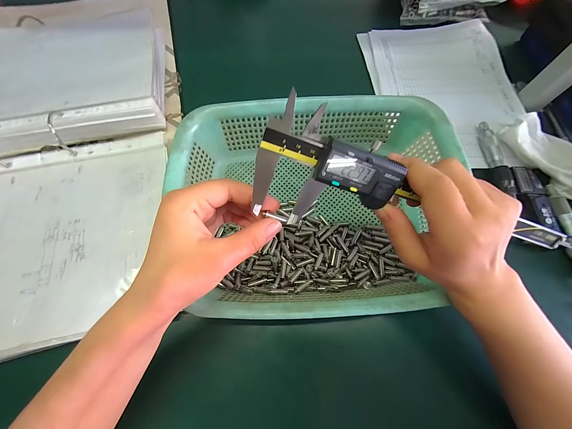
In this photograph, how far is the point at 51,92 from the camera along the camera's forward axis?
13.43 inches

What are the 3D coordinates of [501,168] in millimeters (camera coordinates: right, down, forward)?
(286, -61, 328)

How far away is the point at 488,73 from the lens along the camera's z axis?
1.313 feet

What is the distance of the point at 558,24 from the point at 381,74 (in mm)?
251

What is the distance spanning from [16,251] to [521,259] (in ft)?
2.05

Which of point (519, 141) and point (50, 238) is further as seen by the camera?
point (519, 141)

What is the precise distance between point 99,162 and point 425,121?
405 mm

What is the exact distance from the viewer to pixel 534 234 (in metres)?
0.22

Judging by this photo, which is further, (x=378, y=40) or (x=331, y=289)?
(x=378, y=40)

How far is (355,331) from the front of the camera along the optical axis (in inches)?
10.73

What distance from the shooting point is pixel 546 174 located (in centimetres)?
32.7

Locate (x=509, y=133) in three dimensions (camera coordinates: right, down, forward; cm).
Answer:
(30.1, -10.9, 33.3)

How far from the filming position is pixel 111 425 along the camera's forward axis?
20.7 centimetres

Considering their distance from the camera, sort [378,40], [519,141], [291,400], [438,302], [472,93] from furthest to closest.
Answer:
[378,40] > [472,93] > [519,141] > [291,400] > [438,302]

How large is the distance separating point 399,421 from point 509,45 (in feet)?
2.02

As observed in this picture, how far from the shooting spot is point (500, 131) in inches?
13.86

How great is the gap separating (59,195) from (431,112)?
0.45m

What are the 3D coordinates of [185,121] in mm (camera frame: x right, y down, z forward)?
(-108, -100, 267)

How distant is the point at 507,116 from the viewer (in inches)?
14.54

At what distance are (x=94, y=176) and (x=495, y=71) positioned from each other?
0.62 m

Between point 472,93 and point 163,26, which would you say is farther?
point 163,26

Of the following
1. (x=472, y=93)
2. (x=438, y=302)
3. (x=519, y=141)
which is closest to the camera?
(x=438, y=302)

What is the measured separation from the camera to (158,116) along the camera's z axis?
345mm
